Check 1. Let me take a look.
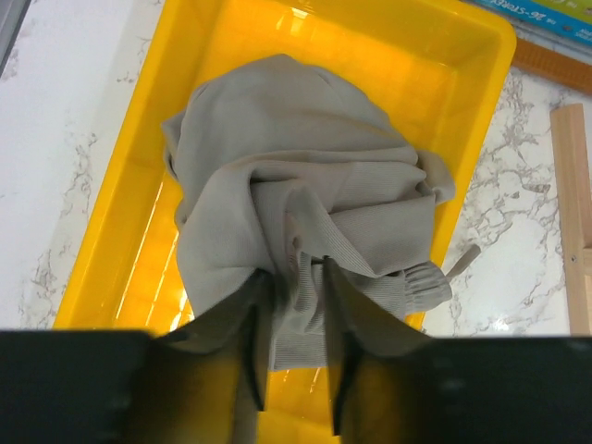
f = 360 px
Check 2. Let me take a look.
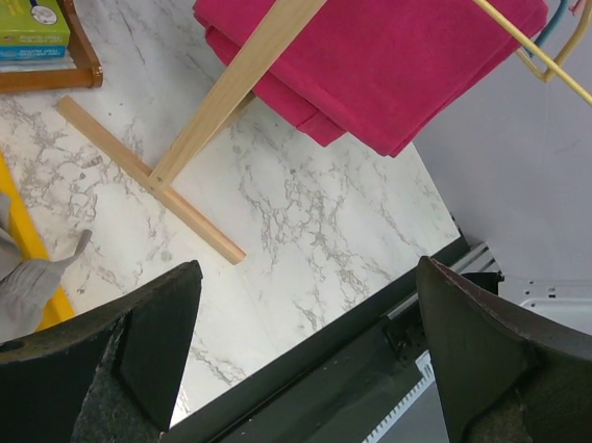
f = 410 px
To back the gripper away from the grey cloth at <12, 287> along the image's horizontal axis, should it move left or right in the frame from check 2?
Right.
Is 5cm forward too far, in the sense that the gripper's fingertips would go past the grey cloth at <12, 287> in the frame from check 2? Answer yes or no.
No.
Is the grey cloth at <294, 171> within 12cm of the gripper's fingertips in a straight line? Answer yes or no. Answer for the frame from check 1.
Yes.
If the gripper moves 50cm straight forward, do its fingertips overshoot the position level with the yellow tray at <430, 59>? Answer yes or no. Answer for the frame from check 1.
Yes.
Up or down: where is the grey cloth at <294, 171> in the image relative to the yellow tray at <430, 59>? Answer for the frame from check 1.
Down.
